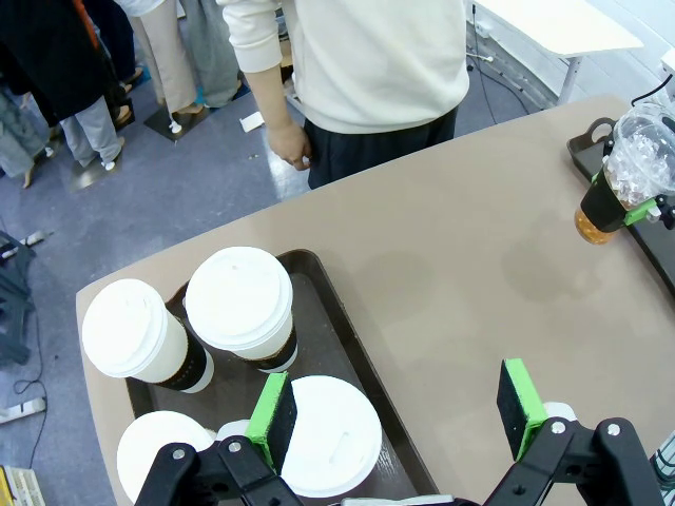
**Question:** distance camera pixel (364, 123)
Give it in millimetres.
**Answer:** Around 638 mm

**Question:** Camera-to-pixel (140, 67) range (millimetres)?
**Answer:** Around 2191 mm

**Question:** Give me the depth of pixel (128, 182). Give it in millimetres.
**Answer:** Around 1757 mm

